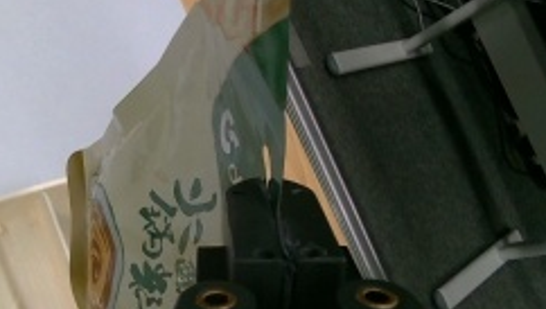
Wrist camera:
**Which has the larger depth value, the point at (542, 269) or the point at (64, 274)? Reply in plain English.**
In this photo, of the point at (542, 269) and the point at (64, 274), the more distant one is the point at (542, 269).

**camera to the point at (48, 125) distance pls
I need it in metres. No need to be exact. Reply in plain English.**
From the lens, the point at (48, 125) is about 0.3 meters away.

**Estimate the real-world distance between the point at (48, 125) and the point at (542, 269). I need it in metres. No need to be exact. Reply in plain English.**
From the point at (48, 125) to the point at (542, 269) it is 1.9 meters.

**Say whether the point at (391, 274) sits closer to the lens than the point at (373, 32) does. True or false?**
True.

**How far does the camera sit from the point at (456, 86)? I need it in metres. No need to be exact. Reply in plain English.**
The point at (456, 86) sits 1.9 meters from the camera.

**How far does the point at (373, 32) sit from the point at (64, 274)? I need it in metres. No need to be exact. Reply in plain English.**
The straight-line distance between the point at (64, 274) and the point at (373, 32) is 1.5 meters.

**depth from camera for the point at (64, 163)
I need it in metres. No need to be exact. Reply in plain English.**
The point at (64, 163) has a depth from the camera of 0.3 meters.

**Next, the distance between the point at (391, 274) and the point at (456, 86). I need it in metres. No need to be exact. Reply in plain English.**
The point at (456, 86) lies at a distance from the point at (391, 274) of about 0.8 meters.

